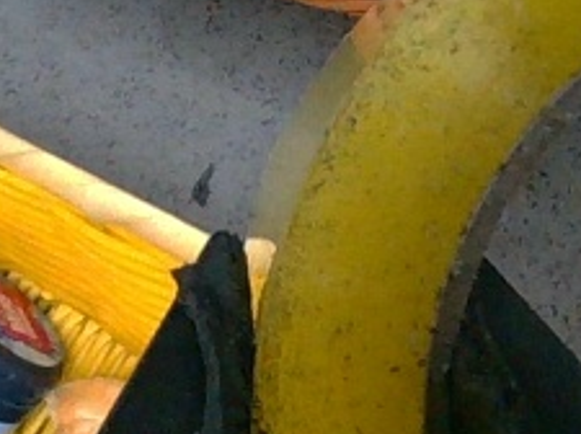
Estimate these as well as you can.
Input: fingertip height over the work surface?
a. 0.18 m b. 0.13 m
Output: a.
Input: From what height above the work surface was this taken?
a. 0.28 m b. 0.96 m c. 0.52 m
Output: a.
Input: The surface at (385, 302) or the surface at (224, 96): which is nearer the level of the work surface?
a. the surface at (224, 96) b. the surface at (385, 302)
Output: a.
